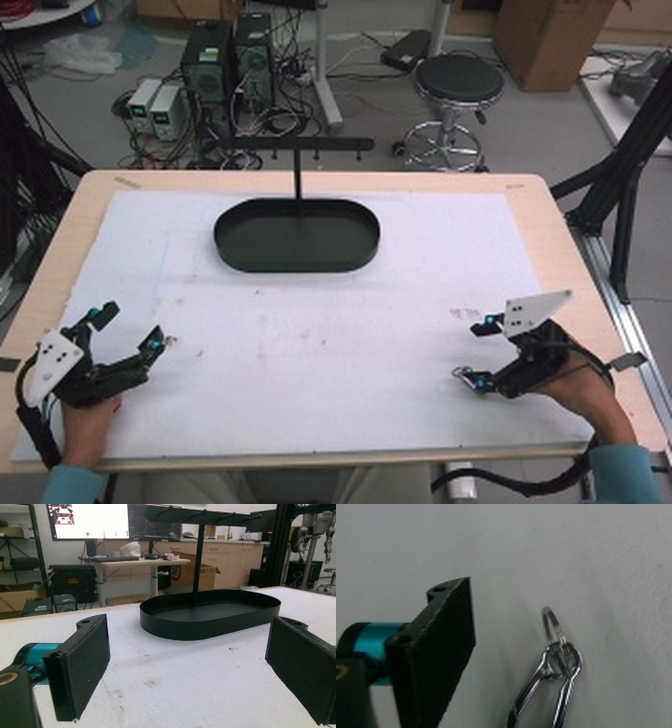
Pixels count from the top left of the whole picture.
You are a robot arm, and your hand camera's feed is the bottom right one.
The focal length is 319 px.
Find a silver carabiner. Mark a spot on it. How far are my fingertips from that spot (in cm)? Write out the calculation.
Where the fingertips would meet: pixel (577, 602), depth ~ 11.2 cm
Silver carabiner: pixel (545, 706), depth ~ 13.6 cm
Forward = object depth - fingertip depth = 13.6 - 11.2 = 2.4 cm
Right of the fingertips ~ -1.1 cm
Down from the fingertips ~ 4.6 cm
Straight-line distance = sqrt(forward**2 + right**2 + down**2) = sqrt(2.4**2 + (-1.1)**2 + 4.6**2) = 5.3 cm
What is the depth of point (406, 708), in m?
0.066
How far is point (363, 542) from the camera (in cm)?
16.9
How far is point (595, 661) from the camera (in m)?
0.145
